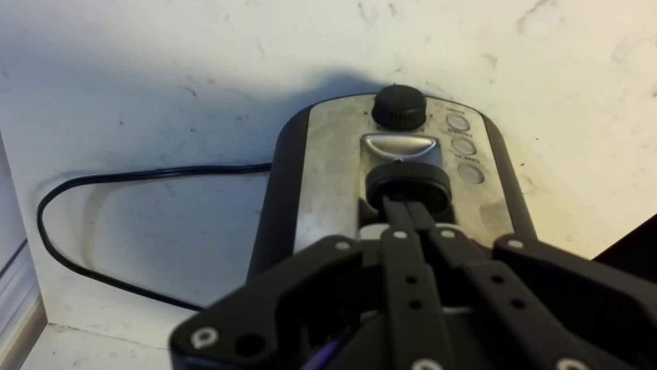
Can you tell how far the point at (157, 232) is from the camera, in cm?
The point at (157, 232) sits about 37.6 cm away.
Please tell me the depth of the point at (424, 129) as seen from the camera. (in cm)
21.6 cm from the camera.
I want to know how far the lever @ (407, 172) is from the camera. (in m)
0.180 m from the camera.
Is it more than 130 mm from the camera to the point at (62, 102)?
Yes.
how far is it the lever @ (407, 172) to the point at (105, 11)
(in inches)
Looks like 7.8 in.
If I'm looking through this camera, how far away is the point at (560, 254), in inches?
Approximately 4.6 in.
